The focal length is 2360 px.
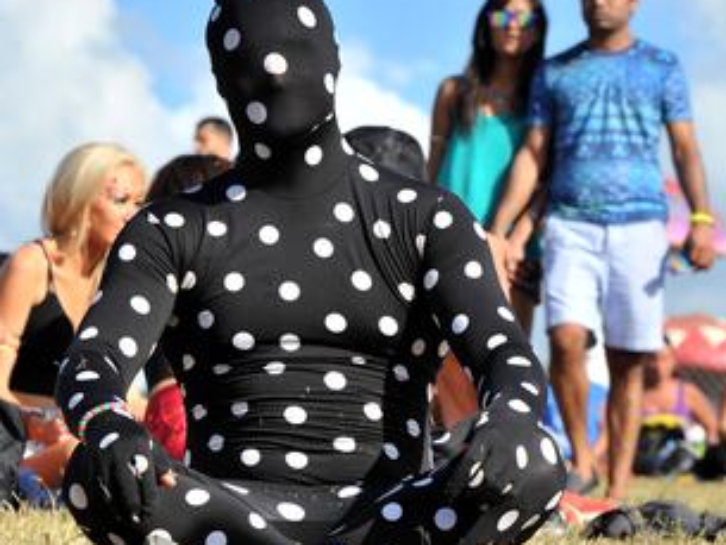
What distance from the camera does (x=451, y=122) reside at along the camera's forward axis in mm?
11314

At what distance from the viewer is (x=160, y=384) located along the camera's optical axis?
9146 mm

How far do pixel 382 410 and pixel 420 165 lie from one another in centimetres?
291

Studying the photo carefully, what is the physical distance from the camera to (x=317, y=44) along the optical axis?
5578 millimetres

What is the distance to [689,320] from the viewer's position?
25839mm

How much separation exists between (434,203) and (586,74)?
5287 mm

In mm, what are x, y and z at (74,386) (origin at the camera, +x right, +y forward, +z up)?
(-650, 5323, -258)

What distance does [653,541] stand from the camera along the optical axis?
25.6 ft

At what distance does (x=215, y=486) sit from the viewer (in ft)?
17.8

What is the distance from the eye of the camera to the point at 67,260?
9853 mm

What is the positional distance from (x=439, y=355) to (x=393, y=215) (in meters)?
0.38

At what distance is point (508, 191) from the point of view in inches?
434

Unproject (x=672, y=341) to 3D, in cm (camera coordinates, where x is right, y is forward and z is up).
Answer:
(293, 2254, -65)

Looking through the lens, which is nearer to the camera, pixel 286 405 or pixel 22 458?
pixel 286 405

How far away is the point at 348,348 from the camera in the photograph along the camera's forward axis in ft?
18.7

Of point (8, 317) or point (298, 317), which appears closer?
point (298, 317)

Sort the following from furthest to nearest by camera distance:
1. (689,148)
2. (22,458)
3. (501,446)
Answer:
1. (689,148)
2. (22,458)
3. (501,446)

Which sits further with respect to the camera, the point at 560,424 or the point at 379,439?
the point at 560,424

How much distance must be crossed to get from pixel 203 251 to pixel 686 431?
1476cm

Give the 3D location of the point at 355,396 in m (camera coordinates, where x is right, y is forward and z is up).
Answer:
(-0.02, 5.70, -0.30)

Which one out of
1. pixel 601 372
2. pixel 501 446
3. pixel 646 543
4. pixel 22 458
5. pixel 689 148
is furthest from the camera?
pixel 601 372

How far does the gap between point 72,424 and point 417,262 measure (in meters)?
0.97

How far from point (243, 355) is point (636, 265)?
18.1ft
